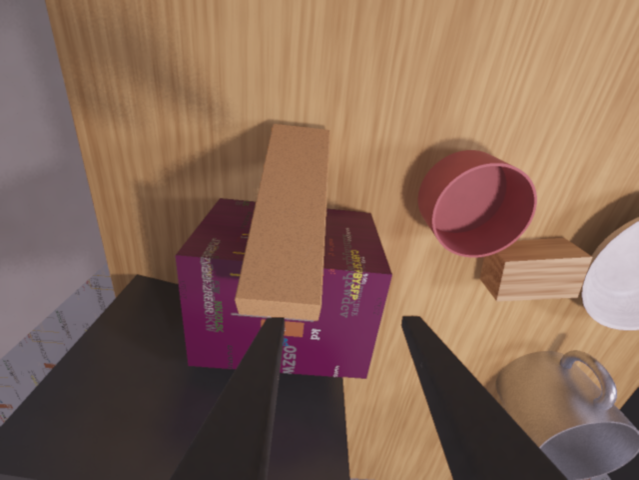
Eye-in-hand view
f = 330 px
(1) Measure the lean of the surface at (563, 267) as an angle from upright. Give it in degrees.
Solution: 90°.
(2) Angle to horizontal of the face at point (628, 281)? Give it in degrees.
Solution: 0°.
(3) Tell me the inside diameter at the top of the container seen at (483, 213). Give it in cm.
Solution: 6.7 cm.
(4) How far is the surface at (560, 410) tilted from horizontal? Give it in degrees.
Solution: 89°.
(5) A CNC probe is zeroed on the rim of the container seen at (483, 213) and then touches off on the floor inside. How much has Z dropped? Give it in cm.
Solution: 3.7 cm.
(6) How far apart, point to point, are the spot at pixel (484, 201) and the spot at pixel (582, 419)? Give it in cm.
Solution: 20.2 cm.
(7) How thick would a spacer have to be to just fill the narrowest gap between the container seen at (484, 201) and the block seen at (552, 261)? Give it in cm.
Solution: 1.8 cm.
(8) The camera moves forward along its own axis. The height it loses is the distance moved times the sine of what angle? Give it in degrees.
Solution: 62°.
